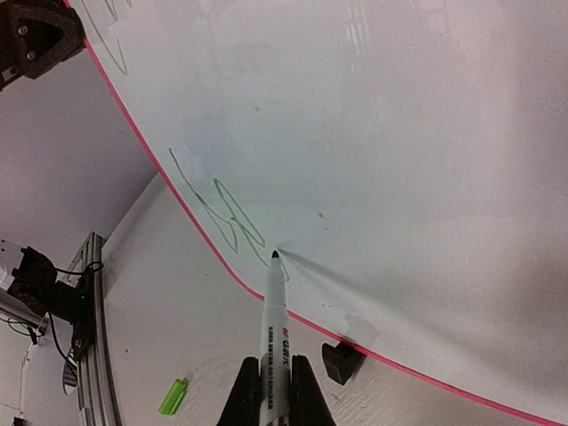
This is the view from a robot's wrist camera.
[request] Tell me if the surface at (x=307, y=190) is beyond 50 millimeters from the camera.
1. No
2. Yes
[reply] 2
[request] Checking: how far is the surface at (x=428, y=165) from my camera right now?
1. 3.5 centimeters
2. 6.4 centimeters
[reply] 2
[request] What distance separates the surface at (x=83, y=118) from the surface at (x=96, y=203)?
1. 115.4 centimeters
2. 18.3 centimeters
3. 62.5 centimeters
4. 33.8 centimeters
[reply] 2
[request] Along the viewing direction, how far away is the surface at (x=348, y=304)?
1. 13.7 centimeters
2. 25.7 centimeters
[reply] 1
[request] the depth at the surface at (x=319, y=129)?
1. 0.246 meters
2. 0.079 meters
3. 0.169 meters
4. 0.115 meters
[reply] 2
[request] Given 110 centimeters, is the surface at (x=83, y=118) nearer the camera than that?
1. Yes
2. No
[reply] 1
